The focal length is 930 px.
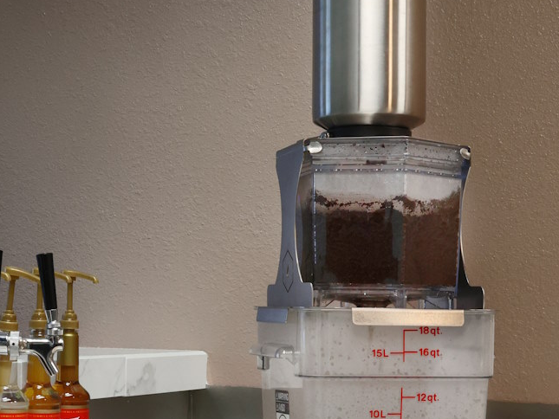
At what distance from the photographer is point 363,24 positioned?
1.22m

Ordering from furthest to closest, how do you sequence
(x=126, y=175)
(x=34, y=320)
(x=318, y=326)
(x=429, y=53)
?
1. (x=126, y=175)
2. (x=429, y=53)
3. (x=34, y=320)
4. (x=318, y=326)

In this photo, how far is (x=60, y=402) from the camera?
4.23 feet

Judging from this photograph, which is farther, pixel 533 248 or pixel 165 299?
pixel 165 299

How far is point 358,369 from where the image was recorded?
1.05 metres

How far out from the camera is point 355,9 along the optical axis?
48.1 inches

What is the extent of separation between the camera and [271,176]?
1.65 metres

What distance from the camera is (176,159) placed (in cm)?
175

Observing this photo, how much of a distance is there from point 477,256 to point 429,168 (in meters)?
0.37

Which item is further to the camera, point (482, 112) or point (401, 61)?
point (482, 112)

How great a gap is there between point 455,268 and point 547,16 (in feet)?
1.71

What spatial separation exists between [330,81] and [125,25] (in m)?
0.74

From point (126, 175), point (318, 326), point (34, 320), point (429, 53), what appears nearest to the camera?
point (318, 326)

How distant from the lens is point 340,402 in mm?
1051

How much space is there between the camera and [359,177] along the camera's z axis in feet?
3.68

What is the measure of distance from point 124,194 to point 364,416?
879mm

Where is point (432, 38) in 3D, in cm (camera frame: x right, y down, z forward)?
(25, -28, 152)

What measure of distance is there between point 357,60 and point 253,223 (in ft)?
1.72

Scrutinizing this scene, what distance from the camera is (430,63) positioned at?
4.98ft

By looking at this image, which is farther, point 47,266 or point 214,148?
point 214,148

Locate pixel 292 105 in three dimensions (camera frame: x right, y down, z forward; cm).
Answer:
(2, -18, 164)

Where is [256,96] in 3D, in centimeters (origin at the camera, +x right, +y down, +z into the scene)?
(-4, -20, 168)

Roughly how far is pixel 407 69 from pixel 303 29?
463 mm
